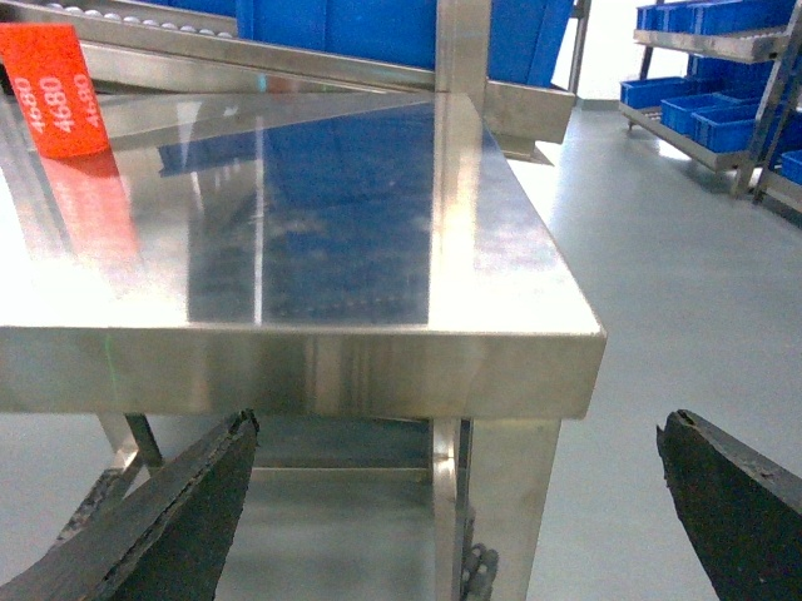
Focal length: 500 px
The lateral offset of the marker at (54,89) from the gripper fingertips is 25.7cm left.
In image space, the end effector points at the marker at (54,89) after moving up.
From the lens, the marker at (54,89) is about 34.4cm away.
